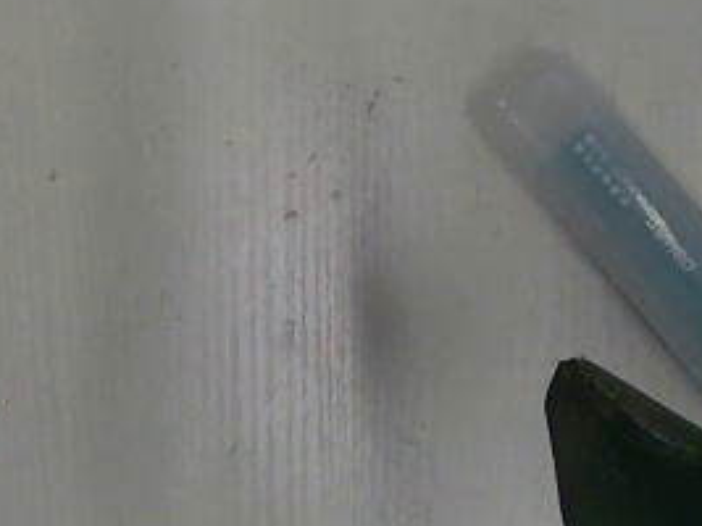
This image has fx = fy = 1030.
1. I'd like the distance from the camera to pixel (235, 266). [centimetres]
Maybe 25.6 cm.
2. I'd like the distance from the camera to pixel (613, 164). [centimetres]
Maybe 22.2 cm.
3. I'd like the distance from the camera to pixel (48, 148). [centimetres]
Maybe 26.6 cm.
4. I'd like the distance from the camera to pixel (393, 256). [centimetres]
Maybe 24.7 cm.
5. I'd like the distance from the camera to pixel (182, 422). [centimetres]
Maybe 26.2 cm.
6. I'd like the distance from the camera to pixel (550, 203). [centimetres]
Maybe 23.4 cm.
